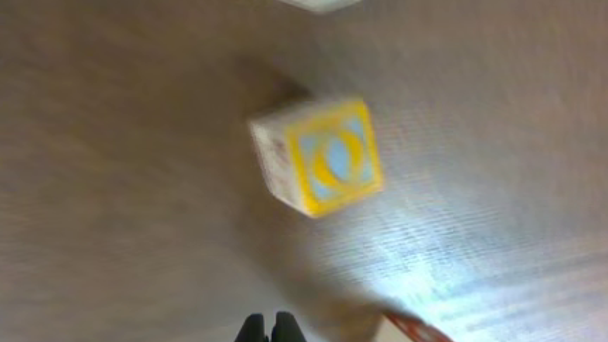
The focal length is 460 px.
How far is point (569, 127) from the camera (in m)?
0.229
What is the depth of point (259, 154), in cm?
16.9
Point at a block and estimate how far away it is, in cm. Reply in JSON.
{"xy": [315, 144], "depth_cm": 14.3}
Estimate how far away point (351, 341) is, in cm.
20.0
